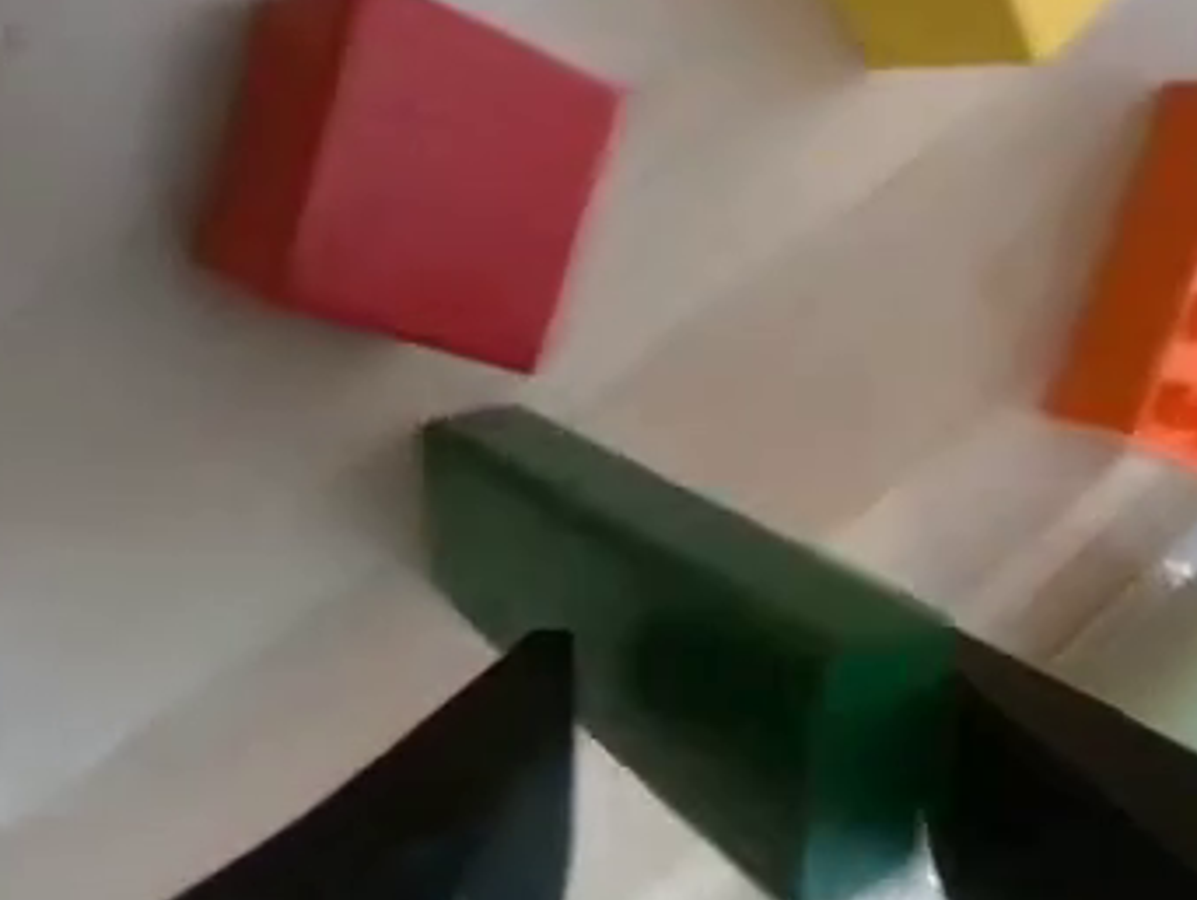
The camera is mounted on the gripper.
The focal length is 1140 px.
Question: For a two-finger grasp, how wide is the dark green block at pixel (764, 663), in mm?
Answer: 26 millimeters

